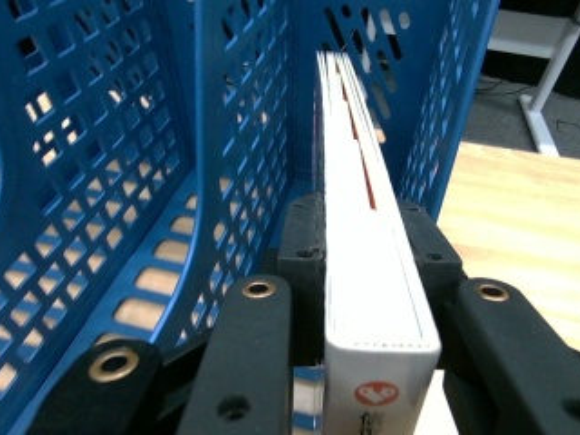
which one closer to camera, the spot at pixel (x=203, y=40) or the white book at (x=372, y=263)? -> white book at (x=372, y=263)
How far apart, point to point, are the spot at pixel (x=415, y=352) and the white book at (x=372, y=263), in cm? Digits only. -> 2.0
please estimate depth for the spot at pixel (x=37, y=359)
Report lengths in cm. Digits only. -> 20.2
